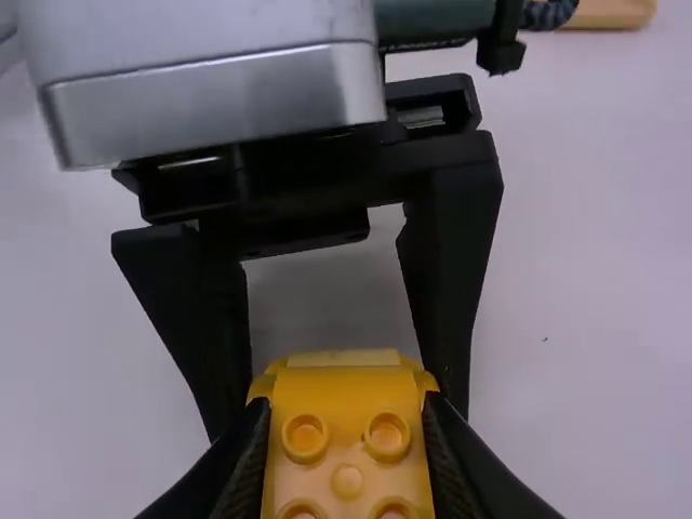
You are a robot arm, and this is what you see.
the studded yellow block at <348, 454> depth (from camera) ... 85 millimeters.
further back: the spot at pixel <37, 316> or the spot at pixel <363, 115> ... The spot at pixel <37, 316>.
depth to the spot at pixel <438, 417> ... 80 millimeters.
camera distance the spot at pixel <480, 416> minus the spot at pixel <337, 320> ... -26 millimeters.
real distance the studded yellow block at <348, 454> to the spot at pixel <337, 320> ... 82 millimeters.
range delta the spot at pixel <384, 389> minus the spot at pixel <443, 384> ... -28 millimeters.
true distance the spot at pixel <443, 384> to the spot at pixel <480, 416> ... 30 millimeters.
